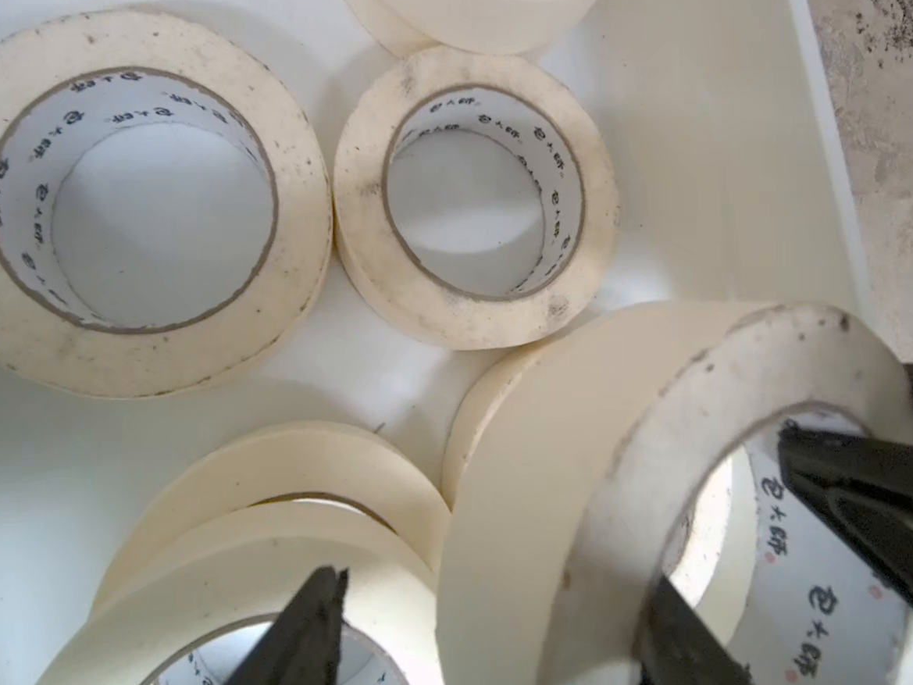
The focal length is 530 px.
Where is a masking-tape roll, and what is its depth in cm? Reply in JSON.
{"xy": [87, 77], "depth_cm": 16.5}
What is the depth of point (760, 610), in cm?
14.1
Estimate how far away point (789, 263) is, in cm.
20.4
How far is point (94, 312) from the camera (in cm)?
18.6
